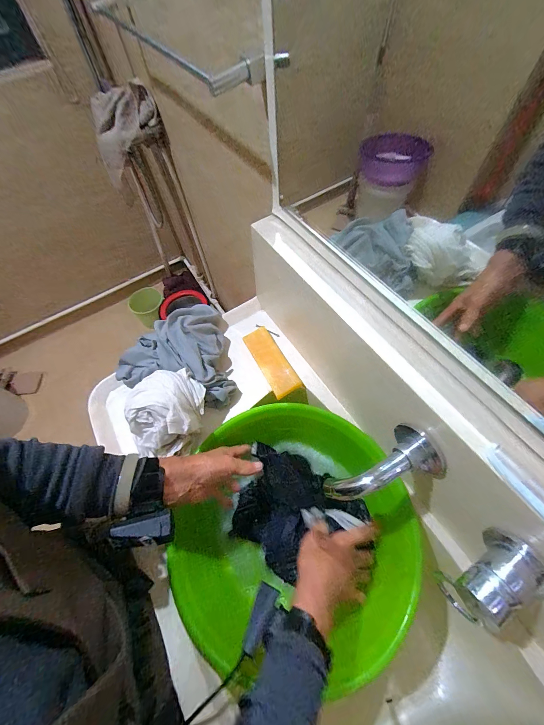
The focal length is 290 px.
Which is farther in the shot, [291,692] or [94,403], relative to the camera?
[94,403]

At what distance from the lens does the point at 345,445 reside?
51.0cm

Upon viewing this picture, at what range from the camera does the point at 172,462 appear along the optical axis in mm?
388

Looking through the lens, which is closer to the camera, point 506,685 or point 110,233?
point 506,685

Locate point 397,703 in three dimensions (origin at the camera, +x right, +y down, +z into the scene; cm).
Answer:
(19.6, 53.4, 44.8)

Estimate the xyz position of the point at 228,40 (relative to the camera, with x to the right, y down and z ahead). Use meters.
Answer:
(-0.079, -0.585, 0.519)

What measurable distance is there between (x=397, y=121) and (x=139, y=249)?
1.44m

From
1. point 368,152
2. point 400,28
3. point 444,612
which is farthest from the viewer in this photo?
point 368,152

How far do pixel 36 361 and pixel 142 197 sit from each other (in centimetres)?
101.1

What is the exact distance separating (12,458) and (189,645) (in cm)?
32.9

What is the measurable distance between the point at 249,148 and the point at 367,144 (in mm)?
1404

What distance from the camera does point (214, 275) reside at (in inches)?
72.29

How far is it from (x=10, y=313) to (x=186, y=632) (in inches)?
64.23

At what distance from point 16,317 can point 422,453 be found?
71.44 inches

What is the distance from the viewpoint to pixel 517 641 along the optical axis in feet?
1.18

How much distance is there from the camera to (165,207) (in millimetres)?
1298

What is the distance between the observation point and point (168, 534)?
34.1 cm

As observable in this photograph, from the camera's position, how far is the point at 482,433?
30.0cm

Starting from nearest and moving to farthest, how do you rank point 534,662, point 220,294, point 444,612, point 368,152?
point 534,662
point 444,612
point 368,152
point 220,294

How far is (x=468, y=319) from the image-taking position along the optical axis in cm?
56.5

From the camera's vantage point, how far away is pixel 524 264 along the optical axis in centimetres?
50.9

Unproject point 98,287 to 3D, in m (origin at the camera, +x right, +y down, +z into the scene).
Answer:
(-0.976, -0.421, 1.610)
